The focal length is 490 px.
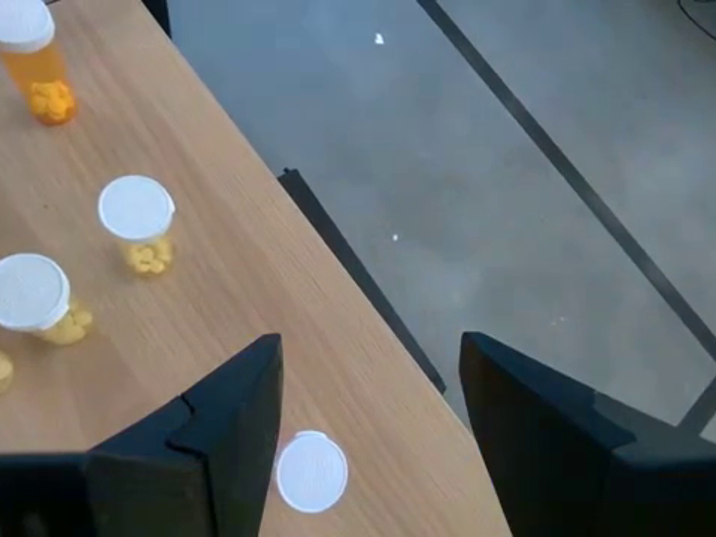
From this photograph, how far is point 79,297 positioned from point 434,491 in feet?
0.65

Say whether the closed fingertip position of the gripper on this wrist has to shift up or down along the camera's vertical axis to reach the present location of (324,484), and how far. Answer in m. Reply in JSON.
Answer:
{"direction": "down", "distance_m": 0.058}

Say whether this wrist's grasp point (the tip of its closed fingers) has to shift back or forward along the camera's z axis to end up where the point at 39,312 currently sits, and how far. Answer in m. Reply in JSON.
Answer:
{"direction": "forward", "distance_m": 0.047}

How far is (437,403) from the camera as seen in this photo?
0.847 ft

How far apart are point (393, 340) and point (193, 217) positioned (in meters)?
0.12

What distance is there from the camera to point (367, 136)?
58.81 inches

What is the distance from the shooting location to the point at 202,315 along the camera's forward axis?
0.23 m

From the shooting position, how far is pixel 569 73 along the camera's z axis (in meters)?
1.87

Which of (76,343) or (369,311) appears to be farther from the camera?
(369,311)

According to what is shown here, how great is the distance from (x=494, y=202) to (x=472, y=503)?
4.633 feet

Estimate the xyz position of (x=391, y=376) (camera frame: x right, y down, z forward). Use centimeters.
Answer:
(1.7, 5.7, 25.4)

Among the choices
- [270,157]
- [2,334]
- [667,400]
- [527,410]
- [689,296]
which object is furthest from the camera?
[689,296]

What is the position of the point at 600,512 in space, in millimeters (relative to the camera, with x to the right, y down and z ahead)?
(31, 31, 62)

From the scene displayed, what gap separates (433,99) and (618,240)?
797 mm

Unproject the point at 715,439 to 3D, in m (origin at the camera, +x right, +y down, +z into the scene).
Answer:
(1.129, 0.541, 1.573)

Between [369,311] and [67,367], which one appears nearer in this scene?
[67,367]

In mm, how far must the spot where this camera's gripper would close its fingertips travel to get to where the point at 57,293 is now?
120

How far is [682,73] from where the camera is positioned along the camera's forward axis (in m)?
2.10

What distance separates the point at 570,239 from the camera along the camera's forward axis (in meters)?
1.63

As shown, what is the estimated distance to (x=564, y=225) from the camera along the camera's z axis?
1.64 m

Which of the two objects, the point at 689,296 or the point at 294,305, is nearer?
the point at 294,305

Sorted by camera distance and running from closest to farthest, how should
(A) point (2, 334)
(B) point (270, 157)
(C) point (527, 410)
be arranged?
(C) point (527, 410), (A) point (2, 334), (B) point (270, 157)

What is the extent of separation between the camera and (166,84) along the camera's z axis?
26.2 centimetres

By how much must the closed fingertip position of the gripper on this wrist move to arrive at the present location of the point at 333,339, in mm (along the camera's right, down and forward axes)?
(-18, 18, 140)

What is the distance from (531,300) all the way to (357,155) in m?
0.69

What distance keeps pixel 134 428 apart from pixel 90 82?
0.814 ft

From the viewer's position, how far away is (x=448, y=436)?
255mm
